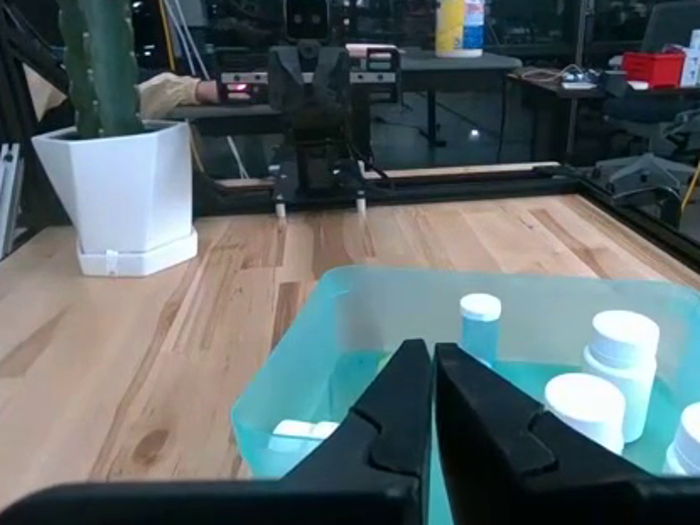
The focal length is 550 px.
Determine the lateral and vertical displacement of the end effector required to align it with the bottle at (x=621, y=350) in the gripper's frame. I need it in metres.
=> 0.115 metres right, 0.086 metres down
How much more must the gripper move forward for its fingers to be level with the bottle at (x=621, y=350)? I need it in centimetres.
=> 16.3 centimetres
